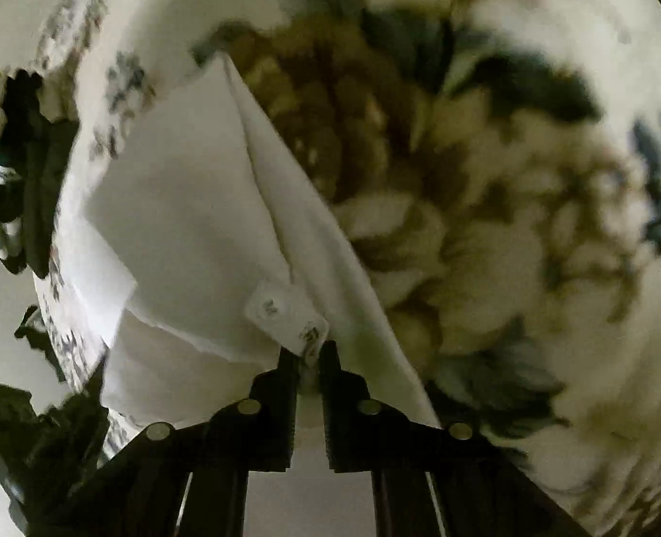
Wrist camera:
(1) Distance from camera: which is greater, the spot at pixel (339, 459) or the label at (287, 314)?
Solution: The label at (287, 314)
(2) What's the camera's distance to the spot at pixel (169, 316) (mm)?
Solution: 130 mm
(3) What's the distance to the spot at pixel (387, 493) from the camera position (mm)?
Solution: 51 mm
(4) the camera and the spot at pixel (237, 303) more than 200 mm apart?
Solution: No
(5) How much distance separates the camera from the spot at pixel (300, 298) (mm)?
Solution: 111 mm
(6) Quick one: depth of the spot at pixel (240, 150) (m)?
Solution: 0.105 m
